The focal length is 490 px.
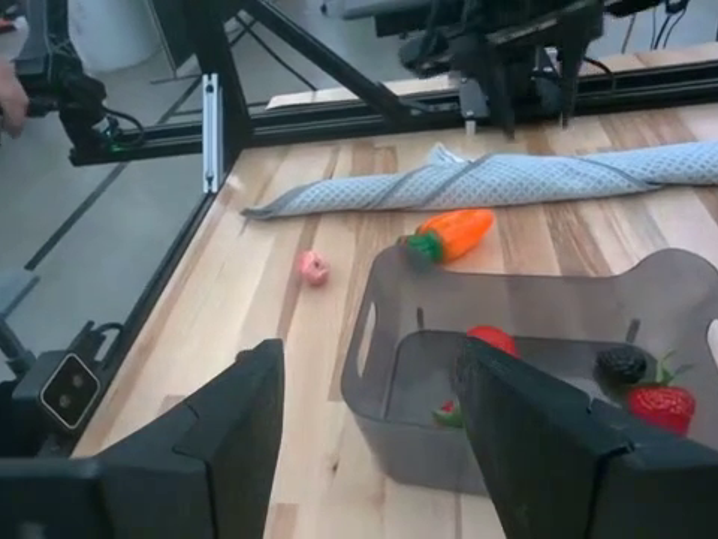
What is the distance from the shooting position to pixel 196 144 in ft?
2.206

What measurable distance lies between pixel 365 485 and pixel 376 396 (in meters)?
0.056

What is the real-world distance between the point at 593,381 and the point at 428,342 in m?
0.111

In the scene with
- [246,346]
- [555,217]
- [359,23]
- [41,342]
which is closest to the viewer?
[246,346]

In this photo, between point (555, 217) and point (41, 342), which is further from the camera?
point (41, 342)

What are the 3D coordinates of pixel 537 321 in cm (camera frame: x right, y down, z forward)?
(13.1, 3.8, 36.9)

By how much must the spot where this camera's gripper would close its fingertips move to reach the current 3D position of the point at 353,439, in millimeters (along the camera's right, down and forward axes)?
(-7, 92, 209)

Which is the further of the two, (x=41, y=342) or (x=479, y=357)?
(x=41, y=342)

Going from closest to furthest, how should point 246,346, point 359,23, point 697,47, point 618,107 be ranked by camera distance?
point 246,346, point 618,107, point 697,47, point 359,23

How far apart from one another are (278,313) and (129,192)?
2.361 meters

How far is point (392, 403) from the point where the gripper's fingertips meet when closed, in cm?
23.8

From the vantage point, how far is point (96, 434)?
345 mm

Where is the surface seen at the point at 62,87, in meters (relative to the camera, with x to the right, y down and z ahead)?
(-0.403, -0.247, 0.629)

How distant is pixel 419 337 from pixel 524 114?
1.161 ft

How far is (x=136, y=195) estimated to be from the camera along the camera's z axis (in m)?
2.404

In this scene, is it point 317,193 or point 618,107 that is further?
point 618,107

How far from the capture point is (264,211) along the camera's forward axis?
51.6cm

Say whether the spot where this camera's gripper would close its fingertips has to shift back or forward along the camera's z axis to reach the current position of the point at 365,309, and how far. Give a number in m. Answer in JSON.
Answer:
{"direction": "forward", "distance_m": 0.192}

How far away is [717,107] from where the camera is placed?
0.565 m

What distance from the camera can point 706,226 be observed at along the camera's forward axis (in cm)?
42.5

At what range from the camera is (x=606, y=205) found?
46.3 cm

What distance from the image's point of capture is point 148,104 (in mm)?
3211

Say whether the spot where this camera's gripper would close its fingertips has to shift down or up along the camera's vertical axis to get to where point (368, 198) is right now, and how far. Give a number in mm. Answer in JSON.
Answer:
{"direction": "up", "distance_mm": 91}

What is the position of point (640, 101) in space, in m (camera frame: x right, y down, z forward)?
(0.325, -0.195, 0.583)

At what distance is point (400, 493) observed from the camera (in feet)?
0.947

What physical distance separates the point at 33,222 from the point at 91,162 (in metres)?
2.076

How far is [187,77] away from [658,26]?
3047mm
